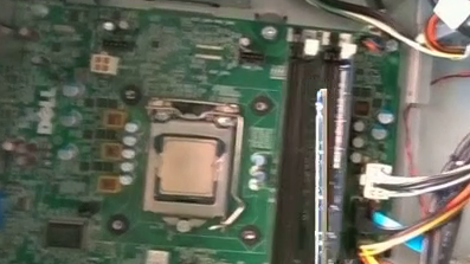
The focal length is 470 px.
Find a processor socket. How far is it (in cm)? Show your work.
Location: (194, 146)
Edges: (191, 217), (195, 101)
Apparent span = sqrt((195 - 191)^2 + (217 - 101)^2) = 116 px
Real span ≈ 6.6 cm
Distance from the camera = focal length * real span / apparent span = 470 * 6.6 / 116 = 26.7 cm
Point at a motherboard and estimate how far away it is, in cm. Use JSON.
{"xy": [145, 136], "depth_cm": 26.8}
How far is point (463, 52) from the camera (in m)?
0.26
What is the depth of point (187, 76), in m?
0.27
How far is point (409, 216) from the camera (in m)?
0.29
